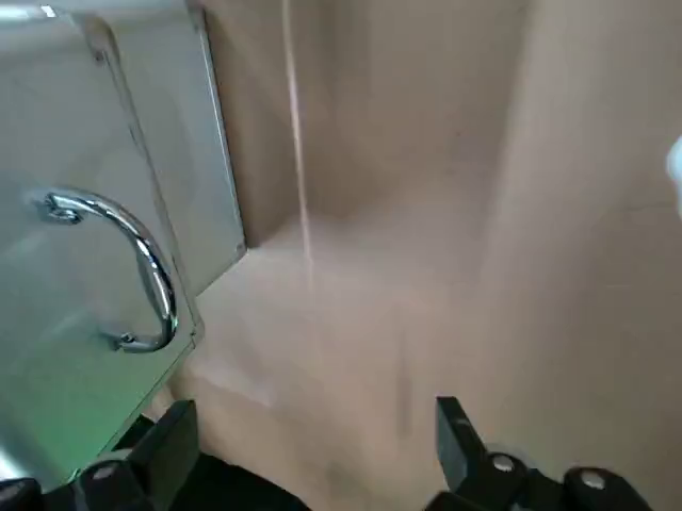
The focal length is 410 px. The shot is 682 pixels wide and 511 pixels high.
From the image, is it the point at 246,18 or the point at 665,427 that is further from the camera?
the point at 665,427

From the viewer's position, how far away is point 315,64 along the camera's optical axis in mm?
303

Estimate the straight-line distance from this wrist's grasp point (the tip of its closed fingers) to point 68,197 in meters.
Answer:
0.169

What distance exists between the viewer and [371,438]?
56.1 centimetres

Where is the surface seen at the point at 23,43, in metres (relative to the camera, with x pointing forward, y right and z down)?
(0.205, -0.159, -0.107)

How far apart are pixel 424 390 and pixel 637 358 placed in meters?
0.207

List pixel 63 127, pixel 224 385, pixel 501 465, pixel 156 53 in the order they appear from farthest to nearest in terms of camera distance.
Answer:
pixel 224 385
pixel 156 53
pixel 63 127
pixel 501 465

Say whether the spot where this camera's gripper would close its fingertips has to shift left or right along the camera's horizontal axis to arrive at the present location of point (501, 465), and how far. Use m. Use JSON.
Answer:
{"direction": "right", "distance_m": 0.045}

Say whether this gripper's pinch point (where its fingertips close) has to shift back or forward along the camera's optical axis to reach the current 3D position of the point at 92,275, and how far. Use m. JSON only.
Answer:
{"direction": "forward", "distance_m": 0.089}

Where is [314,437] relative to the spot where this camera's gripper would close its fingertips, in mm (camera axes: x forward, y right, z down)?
(481, -34, 224)

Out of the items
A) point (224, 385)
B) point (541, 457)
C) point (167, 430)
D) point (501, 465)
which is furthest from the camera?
point (224, 385)

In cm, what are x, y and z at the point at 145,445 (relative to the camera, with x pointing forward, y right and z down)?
(10.7, -5.2, 4.9)

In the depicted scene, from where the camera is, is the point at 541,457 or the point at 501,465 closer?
the point at 501,465

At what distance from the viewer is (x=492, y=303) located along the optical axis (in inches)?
13.69

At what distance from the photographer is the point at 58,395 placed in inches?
9.38

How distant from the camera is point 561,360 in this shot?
347mm

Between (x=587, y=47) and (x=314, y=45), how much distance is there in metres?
0.174

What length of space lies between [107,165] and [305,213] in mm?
173

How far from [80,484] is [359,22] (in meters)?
0.283

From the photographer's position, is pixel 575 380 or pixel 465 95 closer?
pixel 465 95

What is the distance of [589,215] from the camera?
27.2cm

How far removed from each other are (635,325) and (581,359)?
5.4 centimetres

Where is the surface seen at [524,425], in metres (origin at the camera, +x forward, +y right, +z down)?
(0.410, 0.182, 0.168)

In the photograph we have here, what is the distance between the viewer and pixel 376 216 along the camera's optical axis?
13.90 inches

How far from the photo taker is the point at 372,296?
409mm

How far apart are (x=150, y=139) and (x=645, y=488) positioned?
52.6 centimetres

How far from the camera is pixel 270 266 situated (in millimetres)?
457
